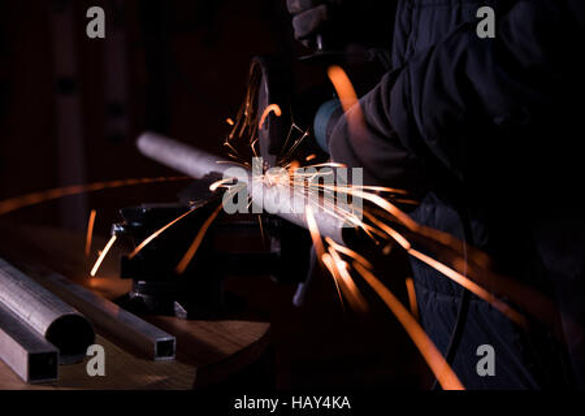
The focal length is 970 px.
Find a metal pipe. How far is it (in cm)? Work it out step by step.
Location: (217, 164)
Opposite edges: (139, 138), (342, 232)
Size in pixels = √((342 − 139)² + (232 − 138)²) = 224 px
Actual size ≈ 38.0 cm
Depth = focal length × actual size / size in pixels = 970 × 38.0 / 224 = 164.6 cm
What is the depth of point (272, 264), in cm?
150.1
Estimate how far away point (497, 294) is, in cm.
134.1
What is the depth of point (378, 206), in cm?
138.0
